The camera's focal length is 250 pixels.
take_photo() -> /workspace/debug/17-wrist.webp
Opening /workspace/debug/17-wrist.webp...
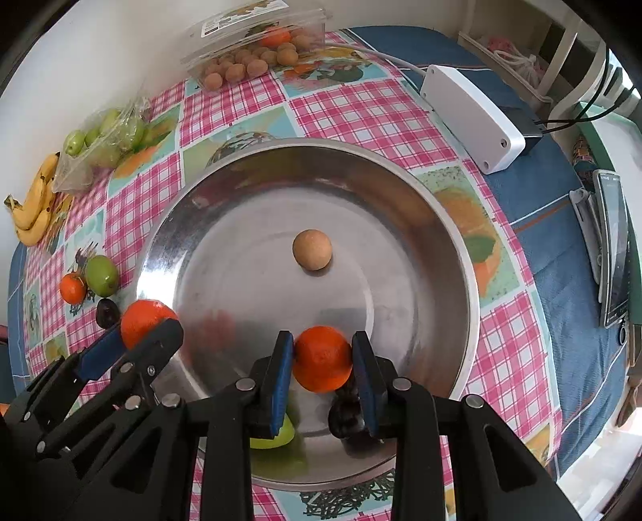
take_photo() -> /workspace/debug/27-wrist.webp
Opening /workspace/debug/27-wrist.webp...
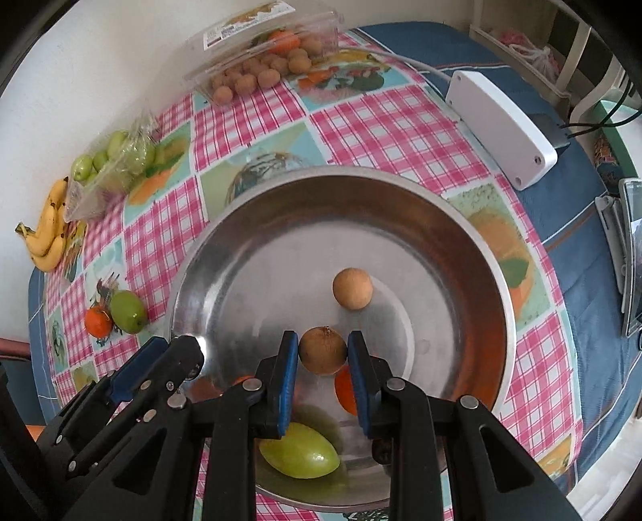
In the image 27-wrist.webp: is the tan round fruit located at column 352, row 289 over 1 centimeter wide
yes
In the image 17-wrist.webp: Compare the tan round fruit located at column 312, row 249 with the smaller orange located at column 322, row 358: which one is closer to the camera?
In the comparison between the tan round fruit located at column 312, row 249 and the smaller orange located at column 322, row 358, the closer to the camera is the smaller orange.
